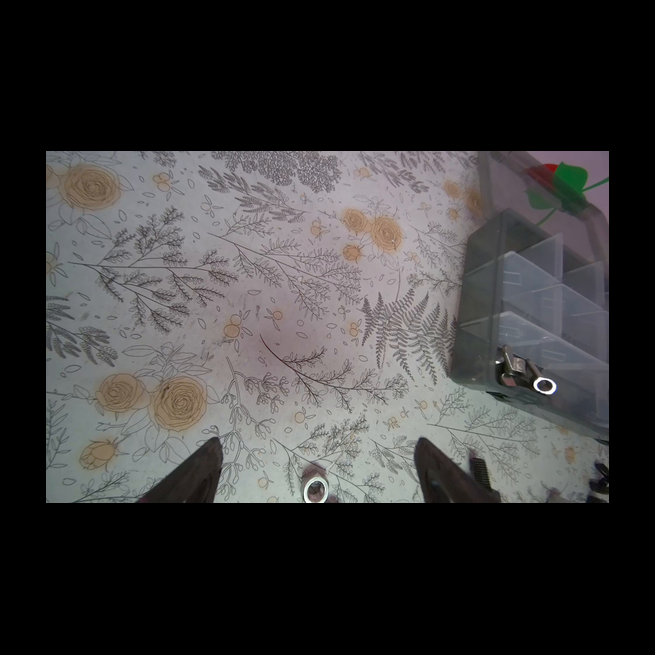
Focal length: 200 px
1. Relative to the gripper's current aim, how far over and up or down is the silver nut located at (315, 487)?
Left by 0.1 in, down by 4.0 in.
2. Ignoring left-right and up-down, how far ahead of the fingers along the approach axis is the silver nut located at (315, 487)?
1.5 in.
